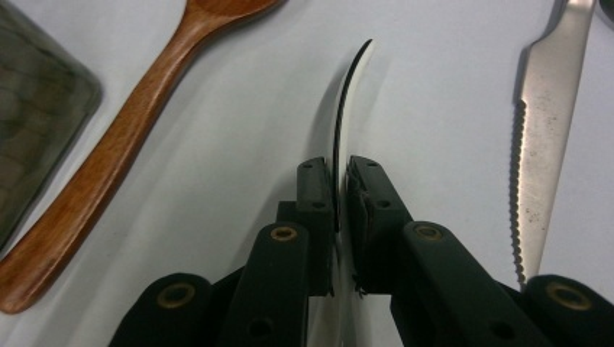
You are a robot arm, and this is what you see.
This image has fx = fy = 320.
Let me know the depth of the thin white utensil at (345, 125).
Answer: About 111 millimetres.
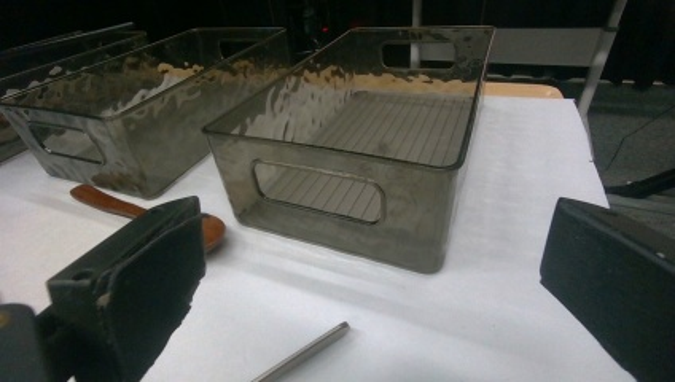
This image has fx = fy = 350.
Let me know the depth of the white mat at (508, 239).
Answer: About 219 millimetres.
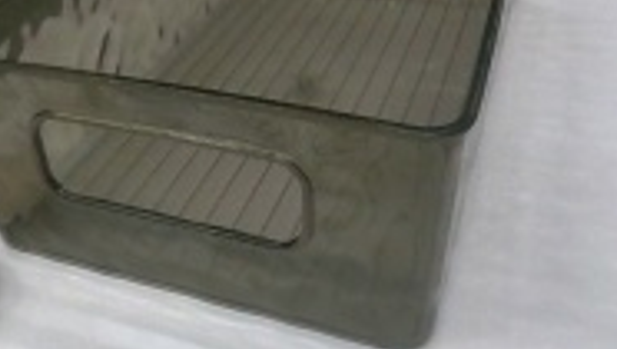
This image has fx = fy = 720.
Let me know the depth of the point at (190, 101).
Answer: About 174 millimetres.
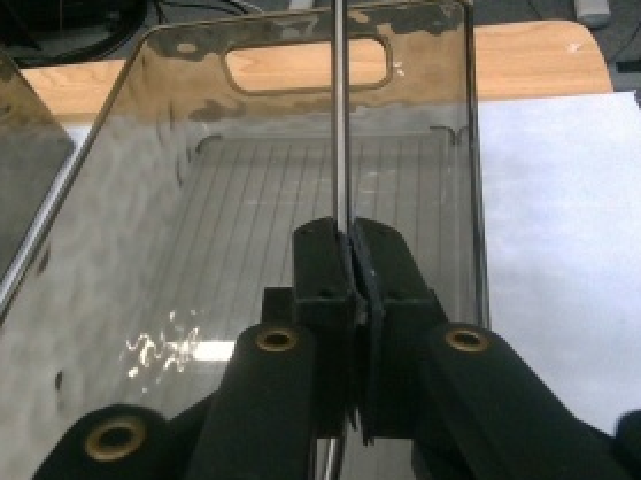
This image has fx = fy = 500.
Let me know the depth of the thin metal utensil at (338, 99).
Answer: About 105 millimetres.
